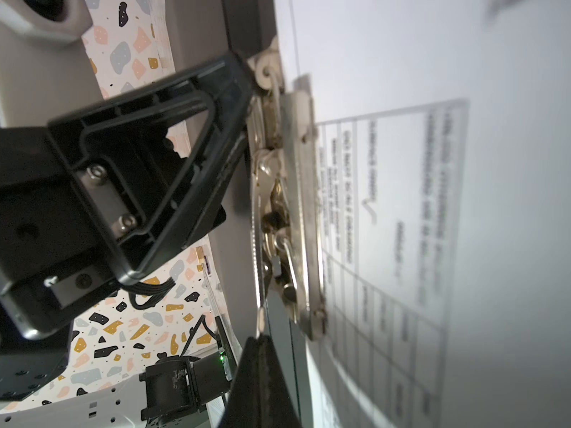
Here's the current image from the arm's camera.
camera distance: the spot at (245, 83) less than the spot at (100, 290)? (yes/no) Yes.
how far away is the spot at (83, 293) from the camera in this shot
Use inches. 3.5 in.
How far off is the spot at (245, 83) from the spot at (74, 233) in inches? 3.5 in.
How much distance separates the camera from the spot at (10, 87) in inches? 3.5 in.
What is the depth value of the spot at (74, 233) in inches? 3.5 in.
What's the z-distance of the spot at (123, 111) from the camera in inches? 3.3 in.
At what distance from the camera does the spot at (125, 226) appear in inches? 3.6 in.
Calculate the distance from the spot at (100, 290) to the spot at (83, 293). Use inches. 0.3 in.
